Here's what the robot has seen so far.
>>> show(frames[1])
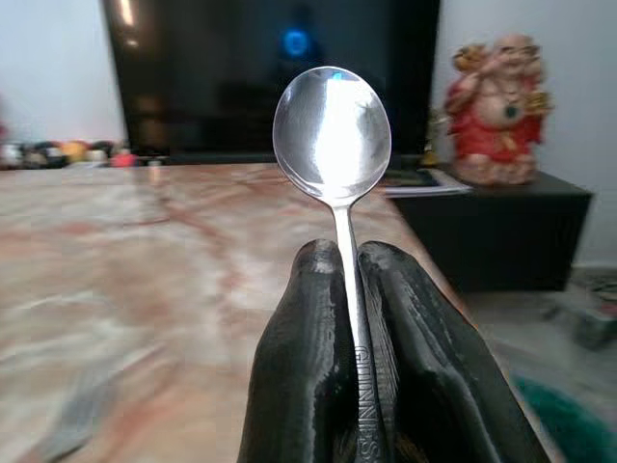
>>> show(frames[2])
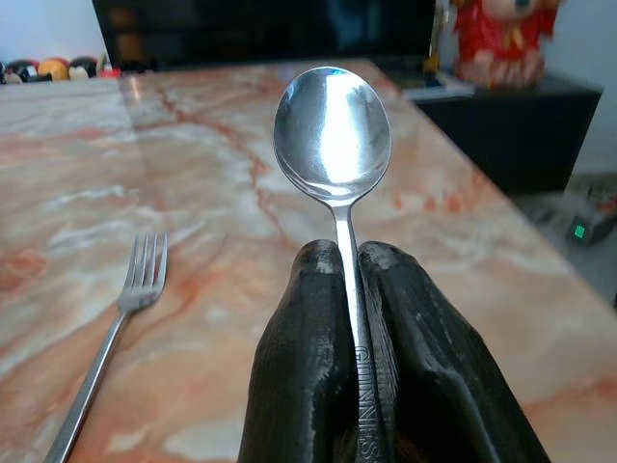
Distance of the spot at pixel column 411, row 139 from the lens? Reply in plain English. About 39.8 cm.
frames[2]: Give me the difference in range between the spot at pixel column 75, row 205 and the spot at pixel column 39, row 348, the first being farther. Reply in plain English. About 12.5 cm further away.
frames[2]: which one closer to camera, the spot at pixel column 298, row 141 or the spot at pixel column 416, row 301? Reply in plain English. Looks like the spot at pixel column 416, row 301.
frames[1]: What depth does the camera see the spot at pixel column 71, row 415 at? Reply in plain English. About 21.0 cm.
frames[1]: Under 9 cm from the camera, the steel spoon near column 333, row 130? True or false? false
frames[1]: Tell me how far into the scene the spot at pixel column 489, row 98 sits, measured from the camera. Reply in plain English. Its depth is about 123.0 cm.
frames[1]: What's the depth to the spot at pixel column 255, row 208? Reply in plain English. I'd estimate 52.3 cm.
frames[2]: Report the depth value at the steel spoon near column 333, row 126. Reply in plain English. The depth is 13.0 cm.
